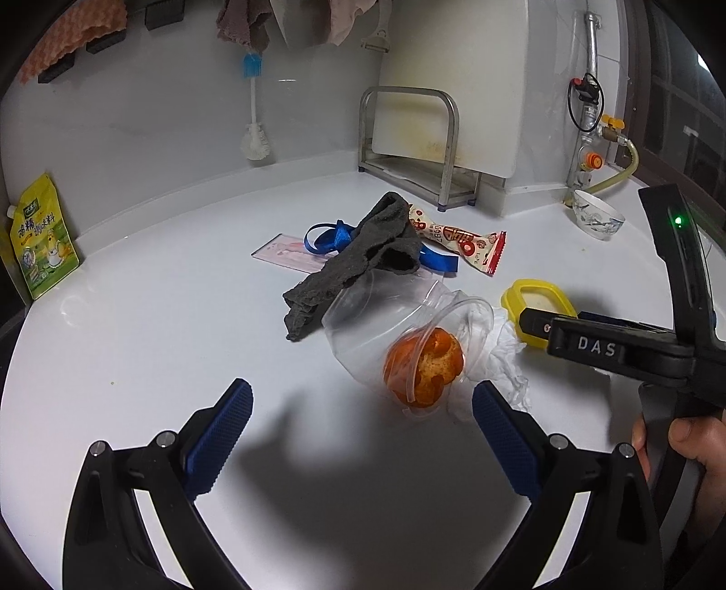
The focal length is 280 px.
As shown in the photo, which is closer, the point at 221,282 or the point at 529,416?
the point at 529,416

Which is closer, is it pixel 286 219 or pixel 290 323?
pixel 290 323

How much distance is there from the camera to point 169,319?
0.198 meters

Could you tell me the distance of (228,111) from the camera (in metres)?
0.307

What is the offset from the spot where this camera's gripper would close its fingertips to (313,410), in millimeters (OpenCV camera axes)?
(-28, 27, 21)

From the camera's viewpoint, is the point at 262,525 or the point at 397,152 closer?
the point at 262,525

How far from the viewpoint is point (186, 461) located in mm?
56

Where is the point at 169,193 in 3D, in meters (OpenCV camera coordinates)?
(-0.302, -0.173, 0.332)

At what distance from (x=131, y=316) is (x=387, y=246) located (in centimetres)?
24.1

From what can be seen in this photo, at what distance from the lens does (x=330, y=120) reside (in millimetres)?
404

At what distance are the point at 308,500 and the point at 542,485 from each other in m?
0.110

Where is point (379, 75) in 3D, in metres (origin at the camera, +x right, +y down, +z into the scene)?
(0.029, -0.410, 0.374)

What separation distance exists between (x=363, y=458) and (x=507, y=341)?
10.7 cm

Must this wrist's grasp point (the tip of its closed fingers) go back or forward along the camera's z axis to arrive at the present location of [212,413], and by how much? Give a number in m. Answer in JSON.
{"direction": "back", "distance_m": 0.052}

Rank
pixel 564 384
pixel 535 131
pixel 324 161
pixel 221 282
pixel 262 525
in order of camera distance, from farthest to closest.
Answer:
pixel 324 161
pixel 535 131
pixel 221 282
pixel 564 384
pixel 262 525

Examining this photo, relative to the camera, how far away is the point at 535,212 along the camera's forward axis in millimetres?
407

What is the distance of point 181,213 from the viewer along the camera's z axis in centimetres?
35.6

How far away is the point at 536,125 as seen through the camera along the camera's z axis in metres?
0.300

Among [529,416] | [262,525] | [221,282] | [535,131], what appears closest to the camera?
[529,416]

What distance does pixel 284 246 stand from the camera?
282 mm

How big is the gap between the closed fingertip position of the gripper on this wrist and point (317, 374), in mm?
50

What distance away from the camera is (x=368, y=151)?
1.518 feet

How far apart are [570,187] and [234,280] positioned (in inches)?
25.94

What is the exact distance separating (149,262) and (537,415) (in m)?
0.409

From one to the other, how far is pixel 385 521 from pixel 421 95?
45.1cm

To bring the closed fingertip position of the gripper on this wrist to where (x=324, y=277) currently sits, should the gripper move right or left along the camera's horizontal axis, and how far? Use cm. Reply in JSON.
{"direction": "left", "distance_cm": 2.3}

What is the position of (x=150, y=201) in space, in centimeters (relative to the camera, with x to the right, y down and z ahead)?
(-33.0, -15.9, 31.7)
